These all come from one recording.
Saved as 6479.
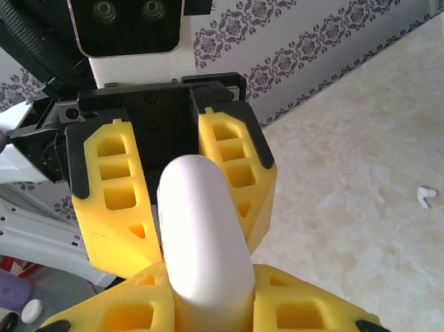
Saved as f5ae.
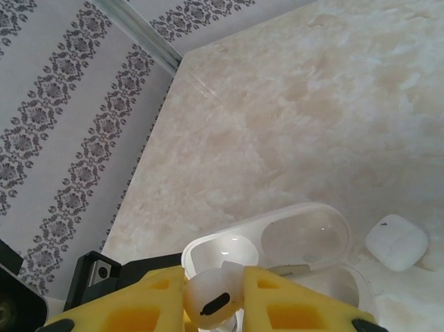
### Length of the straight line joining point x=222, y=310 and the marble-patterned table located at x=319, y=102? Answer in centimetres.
A string stretched from point x=222, y=310 to the marble-patterned table located at x=319, y=102 would measure 41.4 cm.

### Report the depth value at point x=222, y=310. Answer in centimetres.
The distance between the lens and point x=222, y=310 is 8.6 cm.

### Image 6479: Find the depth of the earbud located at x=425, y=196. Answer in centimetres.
Looking through the camera, the earbud located at x=425, y=196 is about 44.9 cm away.

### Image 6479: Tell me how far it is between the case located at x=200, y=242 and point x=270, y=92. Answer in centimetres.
A straight line from the case located at x=200, y=242 to point x=270, y=92 would be 70.1 cm long.

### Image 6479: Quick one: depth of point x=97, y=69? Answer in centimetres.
Along the camera's viewing axis, point x=97, y=69 is 14.9 cm out.

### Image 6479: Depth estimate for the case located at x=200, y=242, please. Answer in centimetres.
From where the picture was taken, the case located at x=200, y=242 is about 7.9 cm away.

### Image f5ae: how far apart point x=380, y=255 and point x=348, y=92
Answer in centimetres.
A straight line from point x=380, y=255 to point x=348, y=92 would be 22.5 cm long.

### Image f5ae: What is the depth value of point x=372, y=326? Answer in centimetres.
In camera coordinates, point x=372, y=326 has a depth of 6.2 cm.

